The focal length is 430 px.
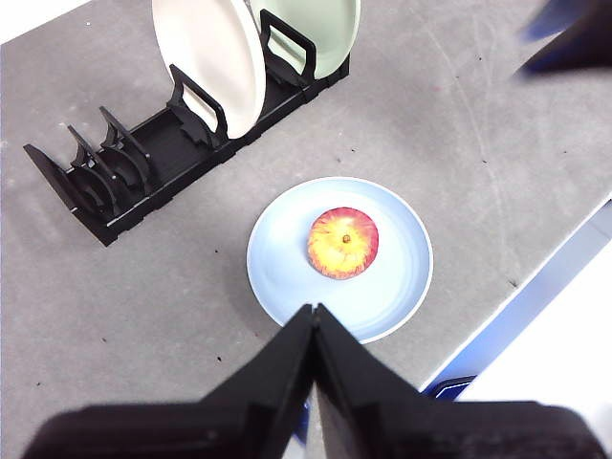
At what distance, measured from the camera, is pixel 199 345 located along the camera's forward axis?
453mm

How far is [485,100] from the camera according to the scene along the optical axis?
23.33 inches

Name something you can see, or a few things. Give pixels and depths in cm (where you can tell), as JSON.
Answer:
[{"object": "apple", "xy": [343, 242], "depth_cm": 46.3}, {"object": "rack", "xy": [144, 163]}]

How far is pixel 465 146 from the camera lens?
0.558 m

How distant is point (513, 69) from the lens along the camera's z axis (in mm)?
617

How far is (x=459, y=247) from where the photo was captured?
49.3 centimetres

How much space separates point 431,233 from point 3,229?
0.515 metres

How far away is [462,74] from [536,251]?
0.281m

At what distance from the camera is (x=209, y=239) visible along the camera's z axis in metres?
0.512

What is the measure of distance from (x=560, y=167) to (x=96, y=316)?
0.569 meters

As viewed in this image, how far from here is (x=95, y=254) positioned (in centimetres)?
50.8

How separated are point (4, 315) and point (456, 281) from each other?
0.496 metres

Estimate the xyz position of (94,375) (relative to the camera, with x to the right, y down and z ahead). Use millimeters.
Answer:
(-222, 147, 443)

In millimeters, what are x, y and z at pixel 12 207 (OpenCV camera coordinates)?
(-376, -29, 545)

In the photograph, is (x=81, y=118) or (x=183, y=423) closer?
(x=183, y=423)

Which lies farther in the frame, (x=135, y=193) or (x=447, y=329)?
(x=135, y=193)

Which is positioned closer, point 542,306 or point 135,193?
point 542,306

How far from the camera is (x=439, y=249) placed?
494 millimetres
